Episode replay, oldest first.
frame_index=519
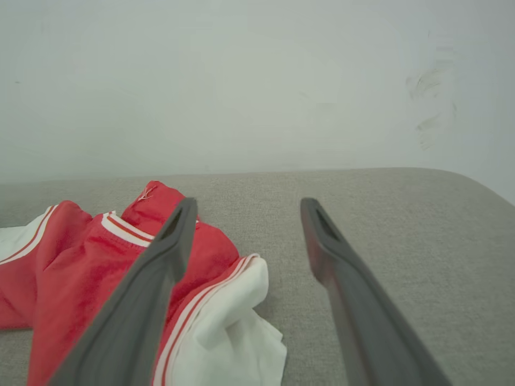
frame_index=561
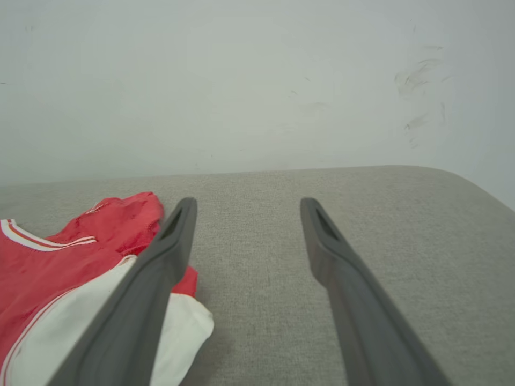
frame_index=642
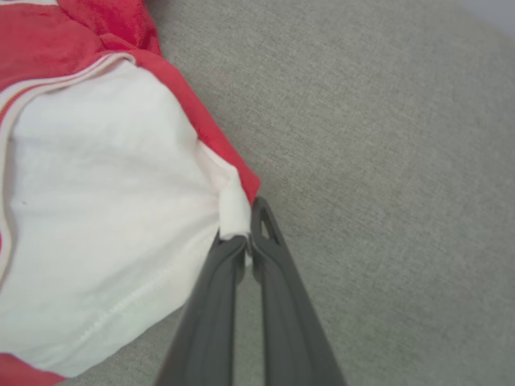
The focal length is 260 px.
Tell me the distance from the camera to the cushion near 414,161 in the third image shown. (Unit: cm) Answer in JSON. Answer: {"result_cm": 16.9}
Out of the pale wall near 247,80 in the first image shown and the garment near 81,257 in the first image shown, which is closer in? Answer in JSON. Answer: {"result": "garment"}
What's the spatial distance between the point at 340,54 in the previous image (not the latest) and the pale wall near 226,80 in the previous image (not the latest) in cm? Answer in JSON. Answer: {"result_cm": 22.3}
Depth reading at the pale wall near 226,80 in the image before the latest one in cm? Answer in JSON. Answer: {"result_cm": 51.2}
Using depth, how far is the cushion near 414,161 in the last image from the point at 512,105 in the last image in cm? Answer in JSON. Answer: {"result_cm": 10.5}
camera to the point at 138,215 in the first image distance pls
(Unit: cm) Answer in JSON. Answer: {"result_cm": 28.3}
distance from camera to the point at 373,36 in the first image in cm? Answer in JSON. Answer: {"result_cm": 47.7}
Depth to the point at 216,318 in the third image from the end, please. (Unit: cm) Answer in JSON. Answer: {"result_cm": 14.4}
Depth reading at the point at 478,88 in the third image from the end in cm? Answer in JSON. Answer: {"result_cm": 52.0}
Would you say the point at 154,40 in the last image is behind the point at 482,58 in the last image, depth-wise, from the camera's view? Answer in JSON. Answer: {"result": false}
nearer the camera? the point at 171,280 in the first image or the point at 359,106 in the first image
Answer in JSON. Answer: {"result": "point at 171,280 in the first image"}
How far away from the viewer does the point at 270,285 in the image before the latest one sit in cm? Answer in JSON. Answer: {"result_cm": 22.5}
